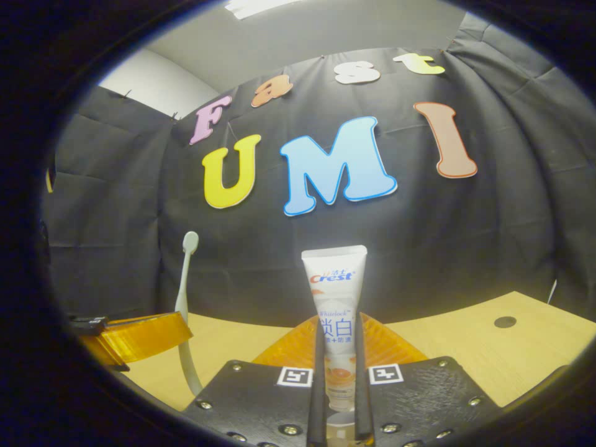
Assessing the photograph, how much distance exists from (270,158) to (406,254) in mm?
569

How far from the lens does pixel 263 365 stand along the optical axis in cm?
6.7

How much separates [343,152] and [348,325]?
1.863 feet

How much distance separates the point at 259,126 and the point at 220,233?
0.503m

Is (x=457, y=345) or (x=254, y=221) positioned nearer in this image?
(x=457, y=345)

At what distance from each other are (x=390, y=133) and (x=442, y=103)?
0.950ft

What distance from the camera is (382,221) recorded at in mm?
501

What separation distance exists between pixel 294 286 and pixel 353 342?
49.5cm

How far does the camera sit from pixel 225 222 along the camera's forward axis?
2.358ft

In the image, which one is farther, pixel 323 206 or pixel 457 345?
pixel 323 206

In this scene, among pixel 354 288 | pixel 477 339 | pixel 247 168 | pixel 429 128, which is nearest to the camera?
pixel 354 288

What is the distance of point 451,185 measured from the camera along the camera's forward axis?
1.417 ft

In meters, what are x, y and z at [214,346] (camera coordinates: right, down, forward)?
(-0.241, 0.351, 0.392)

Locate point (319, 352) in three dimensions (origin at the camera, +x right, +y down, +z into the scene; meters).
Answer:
(0.007, 0.076, 0.083)

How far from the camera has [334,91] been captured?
621 millimetres

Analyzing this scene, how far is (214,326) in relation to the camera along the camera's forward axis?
0.527 m

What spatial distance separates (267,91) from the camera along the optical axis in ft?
2.512

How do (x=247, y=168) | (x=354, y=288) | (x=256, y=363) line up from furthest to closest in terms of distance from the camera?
1. (x=247, y=168)
2. (x=354, y=288)
3. (x=256, y=363)

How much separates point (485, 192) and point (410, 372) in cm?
63.1

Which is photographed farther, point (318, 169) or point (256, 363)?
point (318, 169)

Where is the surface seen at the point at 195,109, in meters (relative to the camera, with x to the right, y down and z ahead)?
(-0.742, -0.846, 0.987)

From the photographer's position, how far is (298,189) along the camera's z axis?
2.001 feet

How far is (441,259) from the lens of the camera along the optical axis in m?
0.425
